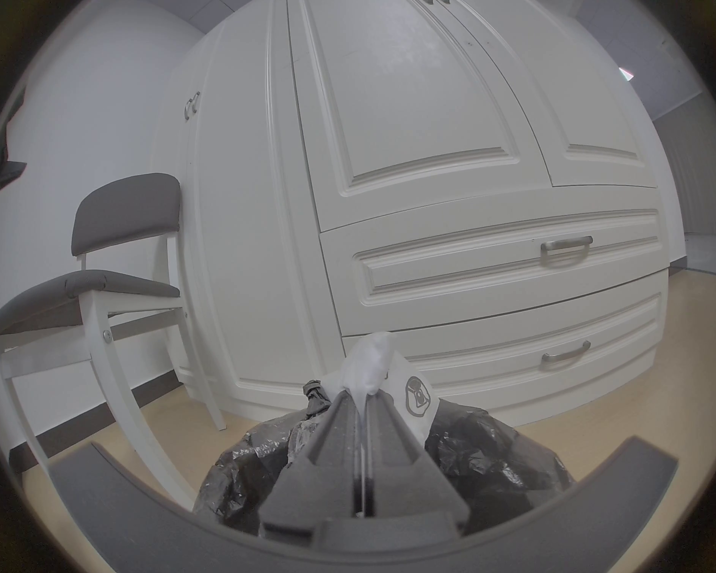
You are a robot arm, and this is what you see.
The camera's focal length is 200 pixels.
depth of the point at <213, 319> 437 millimeters
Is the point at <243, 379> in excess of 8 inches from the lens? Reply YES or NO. YES
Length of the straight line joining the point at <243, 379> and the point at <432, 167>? 624 millimeters
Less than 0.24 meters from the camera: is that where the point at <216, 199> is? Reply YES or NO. NO
